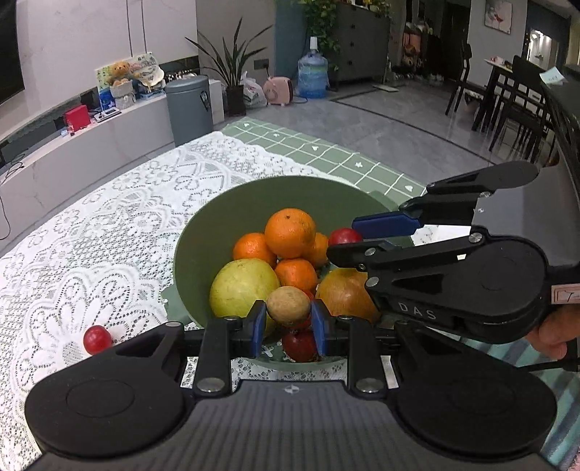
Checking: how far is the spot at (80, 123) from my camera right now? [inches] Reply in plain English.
In camera coordinates, the spot at (80, 123) has a depth of 41.0in.
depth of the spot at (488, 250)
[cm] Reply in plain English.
Along the camera's viewing axis, the spot at (488, 250) is 9.4cm out.
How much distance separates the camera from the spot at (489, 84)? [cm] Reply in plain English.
In this image, the depth of the spot at (489, 84) is roughly 173.0cm.
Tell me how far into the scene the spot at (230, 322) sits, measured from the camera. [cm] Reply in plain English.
The spot at (230, 322) is at a depth of 10.6cm.
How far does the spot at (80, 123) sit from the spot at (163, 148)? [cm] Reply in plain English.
From the spot at (163, 148) to the spot at (80, 123) it is 56.4cm.
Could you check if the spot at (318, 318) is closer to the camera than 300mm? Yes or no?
Yes.
